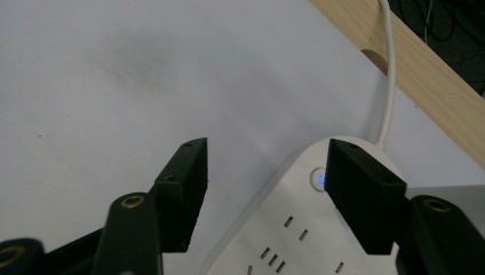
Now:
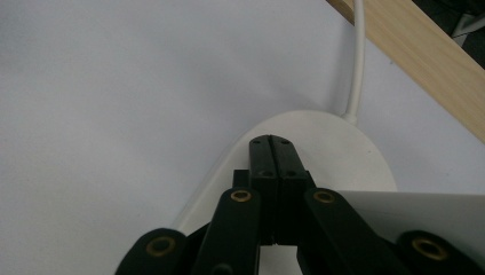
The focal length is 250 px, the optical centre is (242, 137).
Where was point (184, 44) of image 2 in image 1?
[263, 82]
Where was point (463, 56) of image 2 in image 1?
[483, 105]
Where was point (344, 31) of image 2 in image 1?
[379, 79]
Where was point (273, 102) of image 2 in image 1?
[322, 128]
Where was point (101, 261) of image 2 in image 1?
[201, 221]
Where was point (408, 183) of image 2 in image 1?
hidden
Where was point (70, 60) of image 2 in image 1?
[192, 87]
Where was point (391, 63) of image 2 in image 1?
[416, 106]
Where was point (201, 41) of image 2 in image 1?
[275, 81]
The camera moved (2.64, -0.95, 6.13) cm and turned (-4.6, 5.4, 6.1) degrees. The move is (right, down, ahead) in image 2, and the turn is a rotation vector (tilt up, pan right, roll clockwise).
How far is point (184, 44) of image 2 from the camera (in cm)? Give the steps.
Same point in image 1: (263, 82)
Lens distortion: small
Corrected for the turn = (263, 82) rotated by (4.6, -5.4, -6.1) degrees = (232, 60)
Shift in x = 232 − 184 = 48 px
Pixels from centre = 232 − 242 = -10 px
Depth = (focal length × move right − pixels from centre × move ahead) ÷ shift = (250 × 2.64 − (-10) × 6.13) ÷ 48 = (660 − (-61.3)) ÷ 48 = 721.3 ÷ 48 = 15.0 cm
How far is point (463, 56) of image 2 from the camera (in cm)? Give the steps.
Same point in image 1: (483, 105)
Lens distortion: small
Corrected for the turn = (483, 105) rotated by (4.6, -5.4, -6.1) degrees = (439, 65)
Shift in x = 439 − 463 = -24 px
Pixels from centre = 439 − 242 = 197 px
Depth = (focal length × move right − pixels from centre × move ahead) ÷ shift = (250 × 2.64 − 197 × 6.13) ÷ (-24) = (660 − 1207.61) ÷ (-24) = -547.61 ÷ (-24) = 22.8 cm
